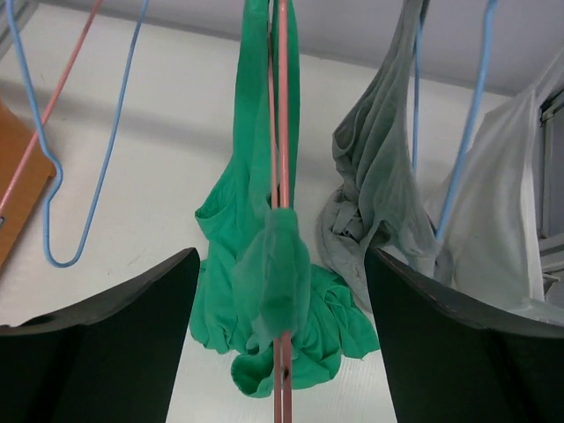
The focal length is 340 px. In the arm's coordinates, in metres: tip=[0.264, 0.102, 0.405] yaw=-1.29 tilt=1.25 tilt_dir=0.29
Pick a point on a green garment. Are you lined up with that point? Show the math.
Green garment: at (249, 303)
Going straight down, the gripper lands at: (280, 261)
Gap right in the picture ≈ -0.042 m
Gap up in the picture ≈ 0.012 m (as if seen from straight overhead; perspective puts the point's pixel below the landing spot)
Picture right, in the arm's axes = (cos(yaw), sin(yaw)) = (cos(-1.29), sin(-1.29)) = (0.277, -0.961)
Picture up, in the arm's axes = (-sin(yaw), cos(yaw)) = (0.961, 0.277)
Move = gap right × picture right + gap up × picture up = -0.042 × (0.277, -0.961) + 0.012 × (0.961, 0.277) = (0.000, 0.044) m
New position = tip + move = (0.264, 0.102) + (0.000, 0.044) = (0.264, 0.146) m
Length of the move = √(0.000² + 0.044²) = 0.044 m
Lined up (within 0.02 m)? 0.044 ≥ 0.02, so no
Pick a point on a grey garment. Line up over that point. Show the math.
Grey garment: at (376, 211)
Going straight down, the gripper lands at: (280, 261)
Gap right in the picture ≈ 0.108 m
Gap up in the picture ≈ 0.116 m
Picture right, in the arm's axes = (cos(yaw), sin(yaw)) = (cos(-1.29), sin(-1.29)) = (0.277, -0.961)
Picture up, in the arm's axes = (-sin(yaw), cos(yaw)) = (0.961, 0.277)
Move = gap right × picture right + gap up × picture up = 0.108 × (0.277, -0.961) + 0.116 × (0.961, 0.277) = (0.141, -0.072) m
New position = tip + move = (0.264, 0.102) + (0.141, -0.072) = (0.405, 0.030) m
Length of the move = √(0.141² + (-0.072)²) = 0.158 m
Already lined up (within 0.02 m)? 0.158 ≥ 0.02, so no
